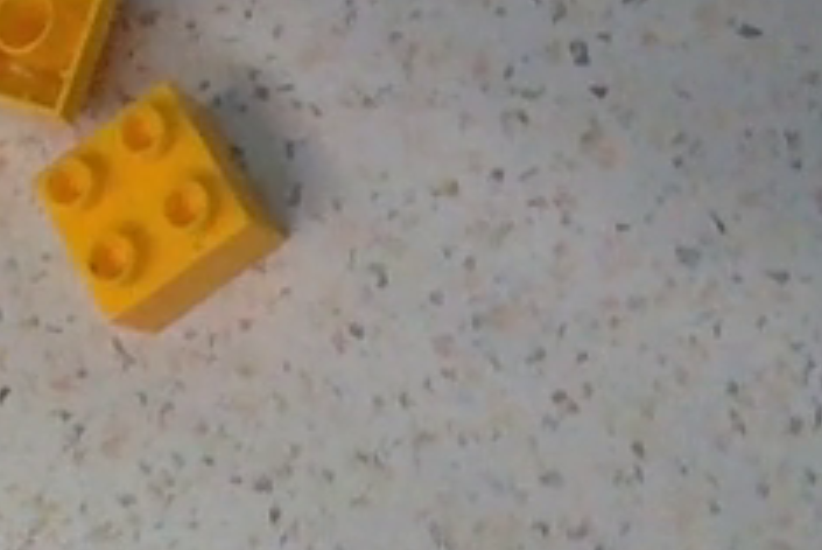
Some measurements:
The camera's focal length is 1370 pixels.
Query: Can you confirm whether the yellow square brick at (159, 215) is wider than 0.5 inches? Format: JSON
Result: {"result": true}
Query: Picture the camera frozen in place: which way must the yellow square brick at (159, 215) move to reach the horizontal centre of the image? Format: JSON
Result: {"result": "right"}
